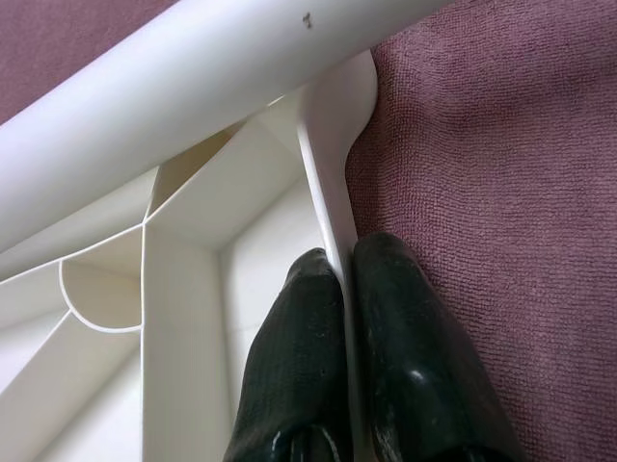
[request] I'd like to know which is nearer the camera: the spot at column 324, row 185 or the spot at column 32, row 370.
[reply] the spot at column 324, row 185
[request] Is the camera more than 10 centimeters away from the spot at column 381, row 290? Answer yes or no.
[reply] no
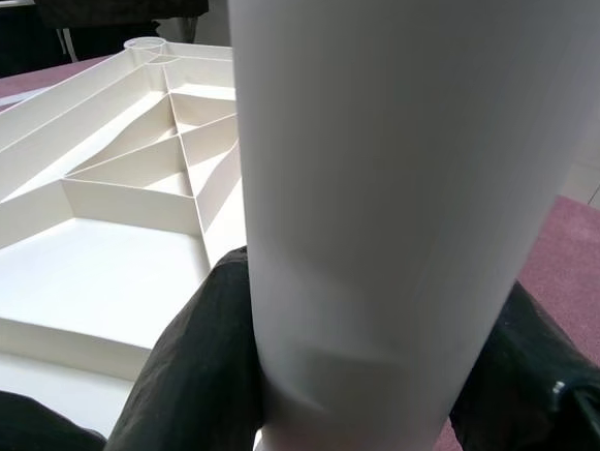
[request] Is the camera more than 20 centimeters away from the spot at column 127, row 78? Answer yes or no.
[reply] yes
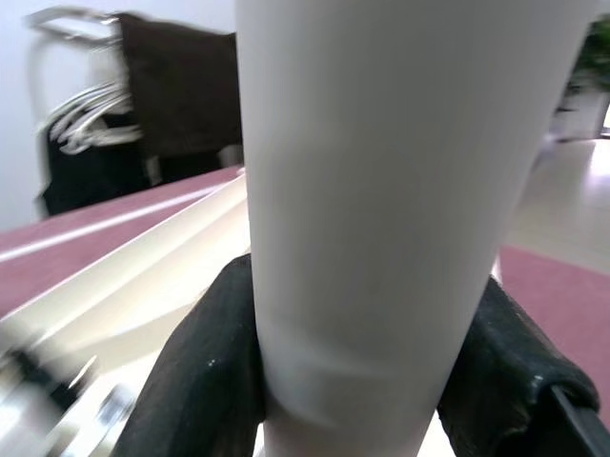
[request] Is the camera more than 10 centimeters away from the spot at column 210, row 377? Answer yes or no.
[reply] no
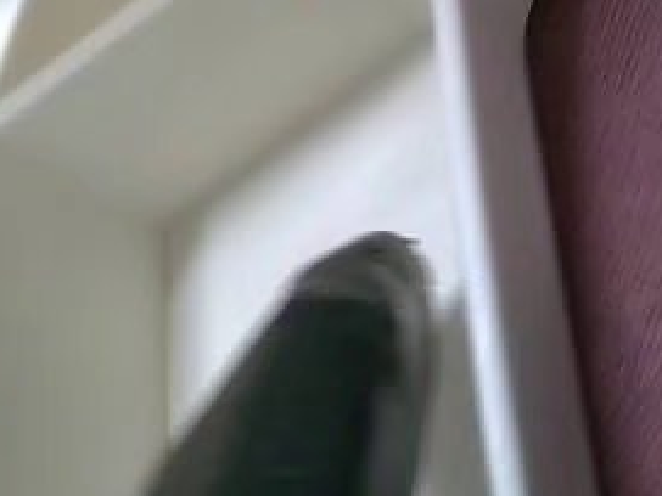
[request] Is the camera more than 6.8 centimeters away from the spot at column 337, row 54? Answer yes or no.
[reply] yes
